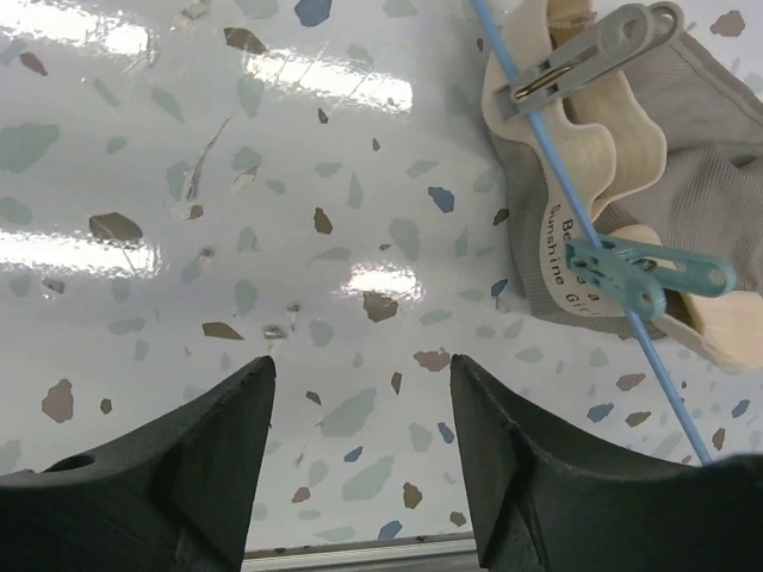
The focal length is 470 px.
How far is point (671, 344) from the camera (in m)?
0.286
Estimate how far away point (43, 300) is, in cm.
18.5
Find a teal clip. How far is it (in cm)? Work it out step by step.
Location: (626, 273)
Edges: (640, 315), (654, 245)
Size in the image = sqrt((654 - 640)^2 + (315 - 245)^2) = 71 px
True size ≈ 2.5 cm
Distance from the camera = focal length * true size / size in the image = 470 * 2.5 / 71 = 16.5 cm
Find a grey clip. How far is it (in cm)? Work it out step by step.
Location: (637, 29)
Edges: (577, 36), (599, 77)
Size in the image = sqrt((599 - 577)^2 + (77 - 36)^2) = 47 px
True size ≈ 1.4 cm
Distance from the camera = focal length * true size / size in the image = 470 * 1.4 / 47 = 14.0 cm
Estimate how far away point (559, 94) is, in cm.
15.7
